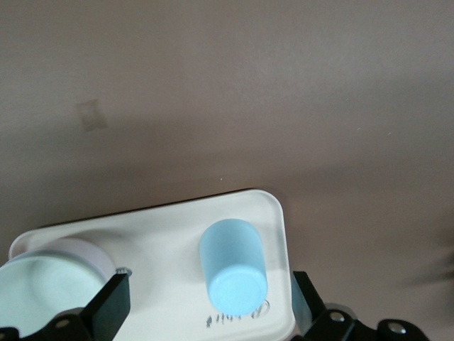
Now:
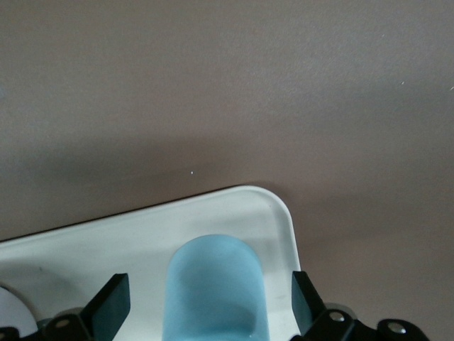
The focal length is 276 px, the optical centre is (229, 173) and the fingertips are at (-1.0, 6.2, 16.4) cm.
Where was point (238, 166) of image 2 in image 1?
[251, 175]
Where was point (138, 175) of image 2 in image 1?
[186, 179]
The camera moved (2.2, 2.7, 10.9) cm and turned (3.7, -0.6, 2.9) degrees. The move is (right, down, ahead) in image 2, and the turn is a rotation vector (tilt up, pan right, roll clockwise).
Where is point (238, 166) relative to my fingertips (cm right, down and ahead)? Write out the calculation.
Match in image 1: (251, 175)
Lens distortion: small
Corrected for the turn = (251, 175) rotated by (-3.7, 0.6, -2.9) degrees = (254, 192)
Parallax in y = 192 − 166 = 26 px
Pixels from centre = 192 − 173 = 19 px
Depth = (focal length × move down − pixels from centre × move ahead) ÷ parallax = (276 × 2.7 − 19 × 10.9) ÷ 26 = (745.2 − 207.1) ÷ 26 = 538.1 ÷ 26 = 20.7 cm
Right of the camera = (x − centre x) × depth ÷ focal length = (238 − 229) × 20.7 ÷ 276 = 0.7 cm
Down from the camera = (y − centre y) × depth ÷ focal length = (166 − 173) × 20.7 ÷ 276 = -0.5 cm
Offset = (right, down, depth) − fingertips = (0.7, -0.5, 20.7) − (-1.0, 6.2, 16.4) = (1.7, -6.7, 4.3) cm
Is that point where the fingertips would close? no
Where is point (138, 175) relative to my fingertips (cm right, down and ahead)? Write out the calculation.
Match in image 1: (186, 179)
Lens distortion: small
Corrected for the turn = (186, 179) rotated by (-3.7, 0.6, -2.9) degrees = (190, 199)
Parallax in x = 190 − 138 = 52 px
Pixels from centre = 190 − 229 = -39 px
Depth = (focal length × move right − pixels from centre × move ahead) ÷ parallax = (276 × 2.2 − (-39) × 10.9) ÷ 52 = (607.2 − (-425.1)) ÷ 52 = 1032.3 ÷ 52 = 19.9 cm
Right of the camera = (x − centre x) × depth ÷ focal length = (138 − 229) × 19.9 ÷ 276 = -6.6 cm
Down from the camera = (y − centre y) × depth ÷ focal length = (175 − 173) × 19.9 ÷ 276 = 0.1 cm
Offset = (right, down, depth) − fingertips = (-6.6, 0.1, 19.9) − (-1.0, 6.2, 16.4) = (-5.6, -6.1, 3.5) cm
Is that point where the fingertips would close? no
